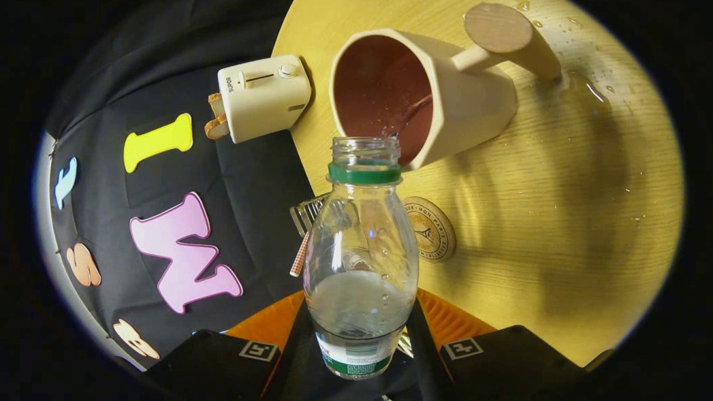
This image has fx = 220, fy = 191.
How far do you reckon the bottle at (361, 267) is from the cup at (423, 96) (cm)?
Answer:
approx. 14.3 cm
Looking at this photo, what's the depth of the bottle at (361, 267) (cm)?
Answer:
approx. 8.8 cm
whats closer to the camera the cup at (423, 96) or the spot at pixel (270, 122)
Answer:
the cup at (423, 96)
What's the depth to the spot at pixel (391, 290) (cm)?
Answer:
approx. 9.0 cm
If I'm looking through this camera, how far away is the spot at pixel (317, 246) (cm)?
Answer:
approx. 9.4 cm
